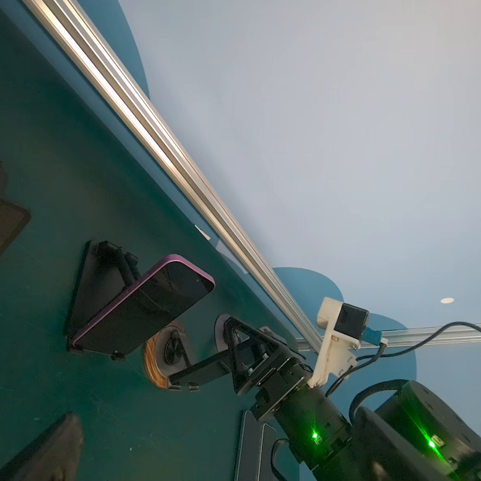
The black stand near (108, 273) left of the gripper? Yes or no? yes
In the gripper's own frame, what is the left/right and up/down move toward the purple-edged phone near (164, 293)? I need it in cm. 4.7 centimeters to the left, 4.8 centimeters down
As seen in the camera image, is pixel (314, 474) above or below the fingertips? below
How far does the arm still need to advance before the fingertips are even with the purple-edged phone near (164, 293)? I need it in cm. 15.8 centimeters
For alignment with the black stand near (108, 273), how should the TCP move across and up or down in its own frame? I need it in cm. 13.1 centimeters to the left, 6.9 centimeters down
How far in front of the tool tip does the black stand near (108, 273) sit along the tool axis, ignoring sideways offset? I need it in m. 0.236 meters
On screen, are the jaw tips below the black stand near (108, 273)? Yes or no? yes
